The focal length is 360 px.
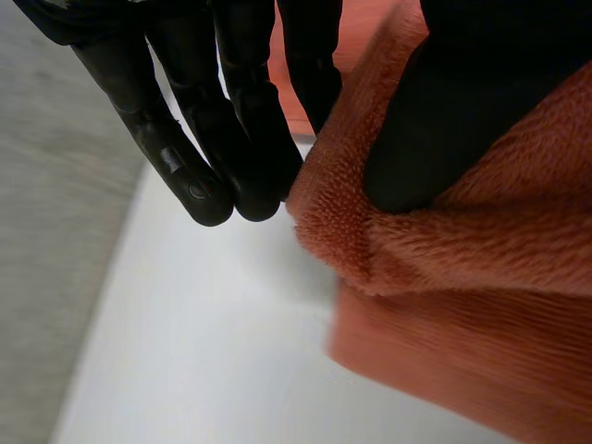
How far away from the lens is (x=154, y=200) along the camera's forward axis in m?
0.46

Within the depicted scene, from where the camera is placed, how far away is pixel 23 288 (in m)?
0.42

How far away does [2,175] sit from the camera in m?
0.42

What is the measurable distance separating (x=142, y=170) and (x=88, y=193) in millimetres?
80

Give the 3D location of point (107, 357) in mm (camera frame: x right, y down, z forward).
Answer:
(-212, 149, 404)

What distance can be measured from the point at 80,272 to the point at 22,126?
18.9cm

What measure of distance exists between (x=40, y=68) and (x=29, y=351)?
344 mm

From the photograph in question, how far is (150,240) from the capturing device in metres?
0.43

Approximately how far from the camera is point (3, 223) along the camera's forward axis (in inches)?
16.27

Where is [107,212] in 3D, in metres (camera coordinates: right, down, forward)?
(-0.255, -0.017, 0.487)

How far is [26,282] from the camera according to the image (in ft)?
1.39

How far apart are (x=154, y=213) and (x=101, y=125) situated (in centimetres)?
15.6

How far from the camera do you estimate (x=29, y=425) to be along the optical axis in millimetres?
417

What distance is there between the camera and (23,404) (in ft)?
1.36

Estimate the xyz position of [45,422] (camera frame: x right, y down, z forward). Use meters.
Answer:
(-0.298, 0.234, 0.427)

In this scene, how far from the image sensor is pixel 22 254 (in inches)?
16.64

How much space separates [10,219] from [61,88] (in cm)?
17.7

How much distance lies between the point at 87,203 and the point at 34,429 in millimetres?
274
